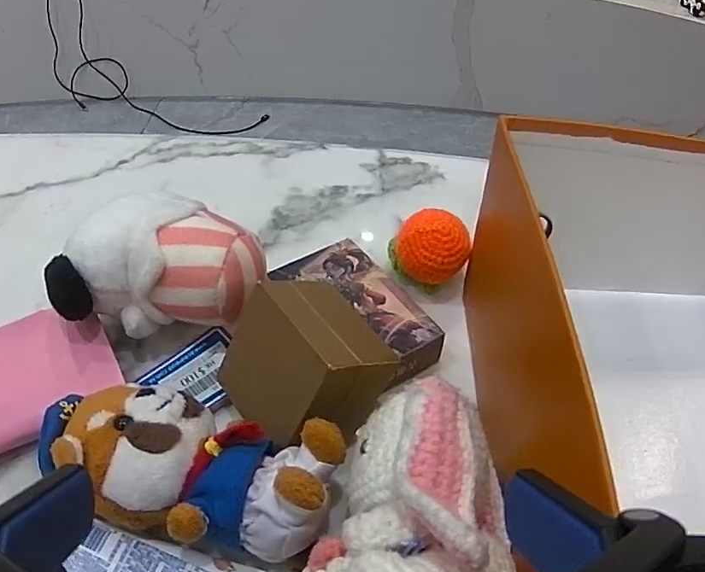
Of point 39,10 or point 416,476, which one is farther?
point 39,10

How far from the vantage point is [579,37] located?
1157mm

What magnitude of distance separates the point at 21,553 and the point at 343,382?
170mm

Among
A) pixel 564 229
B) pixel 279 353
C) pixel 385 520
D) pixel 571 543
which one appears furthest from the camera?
pixel 564 229

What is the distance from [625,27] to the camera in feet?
3.700

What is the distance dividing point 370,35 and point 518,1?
299 millimetres

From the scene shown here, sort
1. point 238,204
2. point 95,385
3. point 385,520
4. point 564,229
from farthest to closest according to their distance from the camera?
point 238,204 → point 564,229 → point 95,385 → point 385,520

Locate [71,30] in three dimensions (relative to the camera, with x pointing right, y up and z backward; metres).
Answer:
(-0.579, 0.549, -1.178)

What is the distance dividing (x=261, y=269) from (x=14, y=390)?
138 millimetres

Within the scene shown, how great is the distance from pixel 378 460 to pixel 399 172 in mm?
278

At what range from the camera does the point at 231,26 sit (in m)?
1.185

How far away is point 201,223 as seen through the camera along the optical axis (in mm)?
299

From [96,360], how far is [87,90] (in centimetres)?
118.1

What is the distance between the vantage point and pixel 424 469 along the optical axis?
0.197 meters

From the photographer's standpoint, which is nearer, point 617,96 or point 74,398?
point 74,398

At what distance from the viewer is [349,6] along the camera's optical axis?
1.152m

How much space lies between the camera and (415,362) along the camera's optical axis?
1.034 feet

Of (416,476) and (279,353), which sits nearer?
(416,476)

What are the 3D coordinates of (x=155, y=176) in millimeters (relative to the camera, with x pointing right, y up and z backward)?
(-141, 81, -444)

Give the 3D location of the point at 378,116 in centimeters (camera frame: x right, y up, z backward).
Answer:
(5.6, 34.5, -127.2)

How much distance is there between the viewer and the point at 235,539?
9.08 inches

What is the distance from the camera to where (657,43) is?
1.139 meters

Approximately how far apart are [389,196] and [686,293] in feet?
0.685
